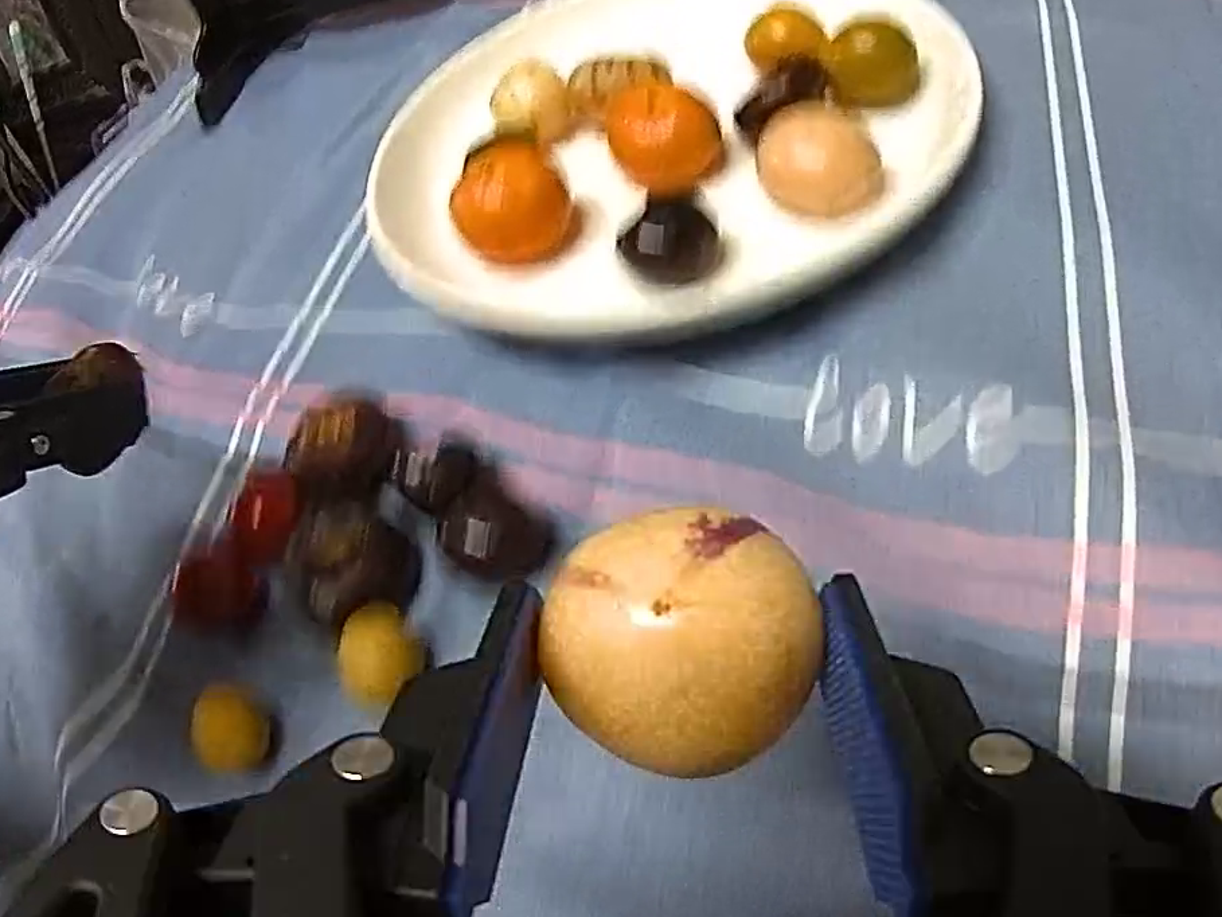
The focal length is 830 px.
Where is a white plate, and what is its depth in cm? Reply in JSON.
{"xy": [684, 12], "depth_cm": 39.0}
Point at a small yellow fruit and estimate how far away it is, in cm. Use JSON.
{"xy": [229, 729], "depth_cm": 20.5}
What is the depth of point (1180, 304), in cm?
23.0
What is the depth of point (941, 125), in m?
0.289
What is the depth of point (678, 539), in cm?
10.9
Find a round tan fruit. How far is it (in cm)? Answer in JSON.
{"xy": [678, 625], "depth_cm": 10.1}
